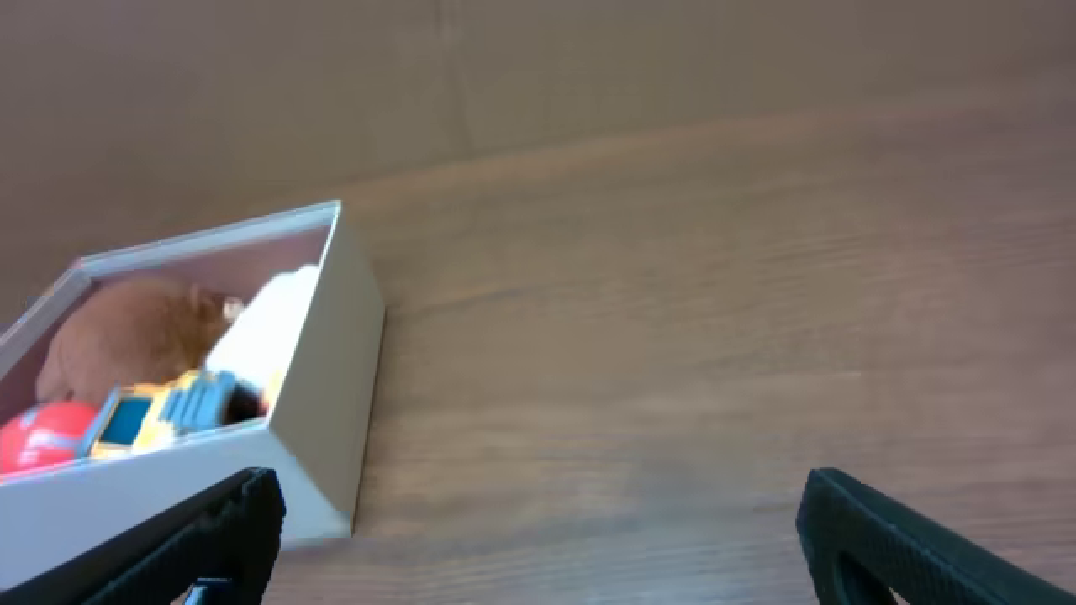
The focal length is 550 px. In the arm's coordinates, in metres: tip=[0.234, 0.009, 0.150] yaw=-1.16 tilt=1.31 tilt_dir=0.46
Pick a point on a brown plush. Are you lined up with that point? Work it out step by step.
Brown plush: pixel (140, 335)
Where the gripper would land if it went straight down: below the picture
Error right in the picture ≈ -0.257 m
Error up in the picture ≈ 0.183 m
Picture right, in the arm's axes = (cos(yaw), sin(yaw)) = (cos(-1.16), sin(-1.16)) = (0.399, -0.917)
Picture up, in the arm's axes = (-sin(yaw), cos(yaw)) = (0.917, 0.399)
Move = error right × picture right + error up × picture up = -0.257 × (0.399, -0.917) + 0.183 × (0.917, 0.399) = (0.065, 0.309) m
New position = tip + move = (0.234, 0.009) + (0.065, 0.309) = (0.299, 0.318) m
Distance to move = √(0.065² + 0.309²) = 0.316 m
Lined up (within 0.02 m)? 0.316 ≥ 0.02, so no
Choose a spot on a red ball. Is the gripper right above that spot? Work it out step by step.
Red ball: pixel (42, 434)
Where the gripper would land if it went straight down: below the picture
Error right in the picture ≈ -0.274 m
Error up in the picture ≈ 0.117 m
Picture right, in the arm's axes = (cos(yaw), sin(yaw)) = (cos(-1.16), sin(-1.16)) = (0.399, -0.917)
Picture up, in the arm's axes = (-sin(yaw), cos(yaw)) = (0.917, 0.399)
Move = error right × picture right + error up × picture up = -0.274 × (0.399, -0.917) + 0.117 × (0.917, 0.399) = (-0.002, 0.298) m
New position = tip + move = (0.234, 0.009) + (-0.002, 0.298) = (0.232, 0.307) m
Distance to move = √((-0.002)² + 0.298²) = 0.298 m
Lined up (within 0.02 m)? 0.298 ≥ 0.02, so no
